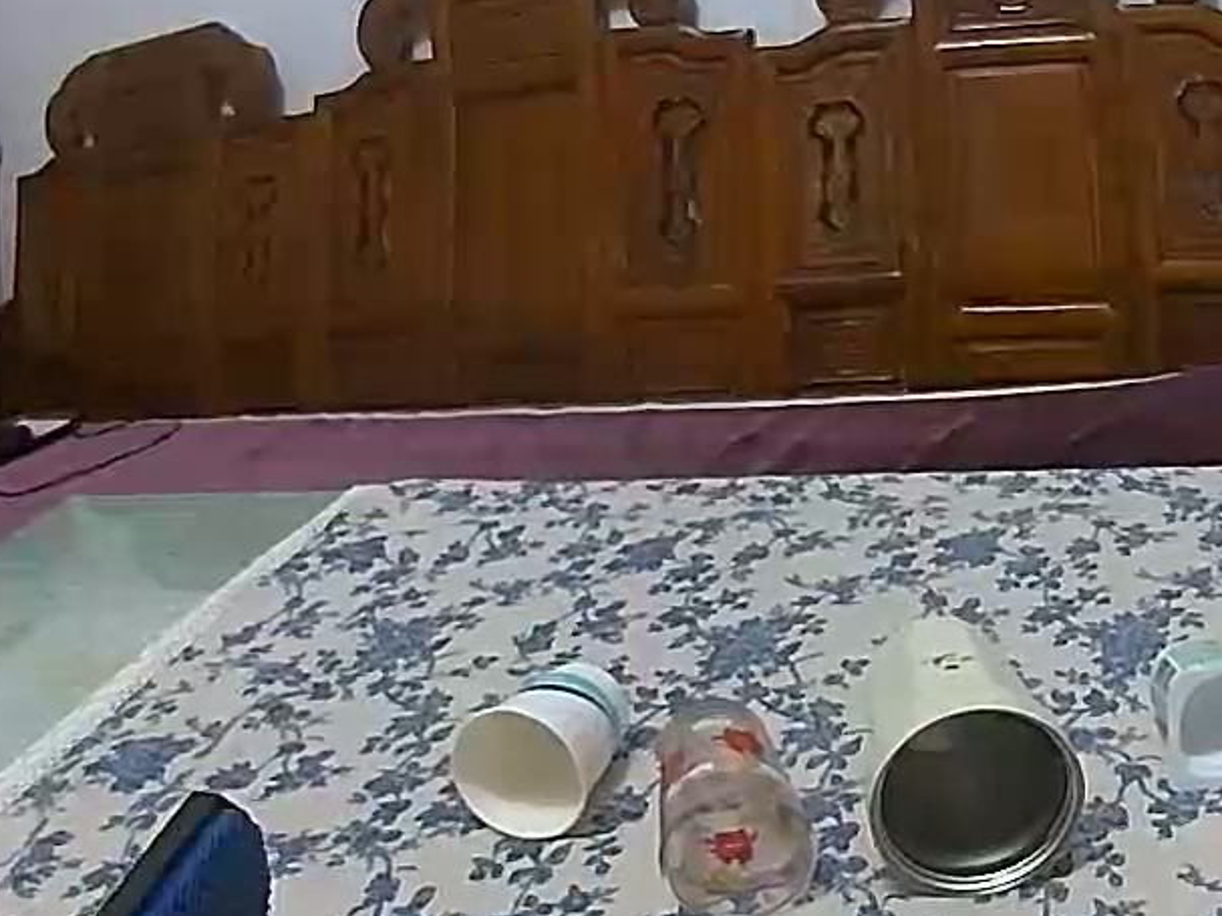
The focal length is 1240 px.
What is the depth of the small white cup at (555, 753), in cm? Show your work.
Real size ≈ 6.8 cm
Endpoints: (479, 708), (602, 781)
Size in the image = √((602 − 479)² + (781 − 708)²) = 143 px
Distance from the camera = focal length × real size / size in the image = 1240 × 6.8 / 143 = 59.0 cm
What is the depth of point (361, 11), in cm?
178.9
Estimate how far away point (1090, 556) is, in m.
0.823
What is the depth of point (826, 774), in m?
0.614
